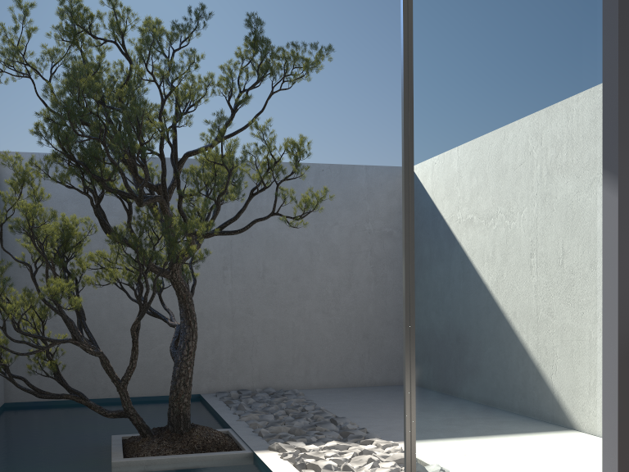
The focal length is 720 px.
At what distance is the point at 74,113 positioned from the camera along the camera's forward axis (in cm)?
421

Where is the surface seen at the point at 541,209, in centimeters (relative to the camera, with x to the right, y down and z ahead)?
(95, -11, 306)

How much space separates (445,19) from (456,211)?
76 cm

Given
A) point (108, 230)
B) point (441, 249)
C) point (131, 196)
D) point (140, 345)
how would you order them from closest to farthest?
point (441, 249) → point (131, 196) → point (108, 230) → point (140, 345)

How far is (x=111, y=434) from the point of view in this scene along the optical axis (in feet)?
20.0

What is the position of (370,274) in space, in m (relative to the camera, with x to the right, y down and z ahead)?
(0.70, 0.48, 9.05)

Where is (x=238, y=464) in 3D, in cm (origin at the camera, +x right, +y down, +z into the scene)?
(-53, 160, 496)

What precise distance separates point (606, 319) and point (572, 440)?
1.75 feet

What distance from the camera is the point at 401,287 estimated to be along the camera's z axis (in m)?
9.15

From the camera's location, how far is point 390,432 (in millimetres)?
5862

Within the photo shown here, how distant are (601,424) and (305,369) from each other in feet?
19.3

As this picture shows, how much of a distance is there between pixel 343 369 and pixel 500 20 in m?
6.32

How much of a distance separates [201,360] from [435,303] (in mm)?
5914

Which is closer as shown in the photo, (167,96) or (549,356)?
(549,356)

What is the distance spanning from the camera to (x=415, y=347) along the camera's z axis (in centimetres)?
286

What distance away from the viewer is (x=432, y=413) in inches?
112

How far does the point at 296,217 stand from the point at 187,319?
134 centimetres

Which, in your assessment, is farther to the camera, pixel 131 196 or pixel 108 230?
pixel 108 230

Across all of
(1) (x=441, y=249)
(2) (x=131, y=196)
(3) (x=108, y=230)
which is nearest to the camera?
(1) (x=441, y=249)

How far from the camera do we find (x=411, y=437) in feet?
9.22

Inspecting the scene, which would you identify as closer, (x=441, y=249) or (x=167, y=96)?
(x=441, y=249)

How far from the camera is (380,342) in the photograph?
9.01 meters

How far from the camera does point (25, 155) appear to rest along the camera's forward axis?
8080 millimetres
